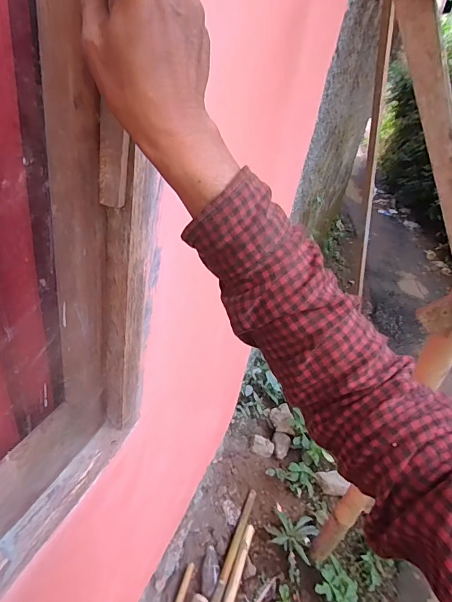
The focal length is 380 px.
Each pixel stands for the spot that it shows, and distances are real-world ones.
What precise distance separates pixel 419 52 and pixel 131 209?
505 millimetres

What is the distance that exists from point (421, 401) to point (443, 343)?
585mm

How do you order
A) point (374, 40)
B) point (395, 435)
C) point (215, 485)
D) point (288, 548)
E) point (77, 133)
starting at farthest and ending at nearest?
point (374, 40) → point (215, 485) → point (288, 548) → point (77, 133) → point (395, 435)

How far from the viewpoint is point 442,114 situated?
23.20 inches

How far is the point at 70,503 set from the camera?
1.456ft

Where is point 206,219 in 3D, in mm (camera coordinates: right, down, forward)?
(-14, -52, 240)

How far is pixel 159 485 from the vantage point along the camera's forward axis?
4.366 ft

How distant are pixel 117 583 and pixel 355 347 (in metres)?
1.159

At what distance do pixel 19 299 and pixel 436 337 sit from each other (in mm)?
729

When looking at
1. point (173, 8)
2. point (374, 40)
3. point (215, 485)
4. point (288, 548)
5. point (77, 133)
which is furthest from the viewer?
point (374, 40)

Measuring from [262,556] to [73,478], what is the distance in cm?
111.8

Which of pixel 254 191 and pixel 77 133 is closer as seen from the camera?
pixel 254 191

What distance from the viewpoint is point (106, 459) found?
0.496m

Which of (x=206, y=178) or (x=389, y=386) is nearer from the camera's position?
(x=206, y=178)

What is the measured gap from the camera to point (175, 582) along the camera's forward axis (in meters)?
1.231

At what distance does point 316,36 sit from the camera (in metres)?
0.712

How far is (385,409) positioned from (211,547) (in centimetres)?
132.9

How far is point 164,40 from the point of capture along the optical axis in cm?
20.9

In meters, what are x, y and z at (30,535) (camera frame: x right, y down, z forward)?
(-0.210, 0.249, 0.402)

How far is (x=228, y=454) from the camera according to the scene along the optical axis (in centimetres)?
158.2

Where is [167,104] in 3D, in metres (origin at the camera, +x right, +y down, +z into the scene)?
(-0.036, -0.118, 0.221)

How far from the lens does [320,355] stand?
27.2 cm
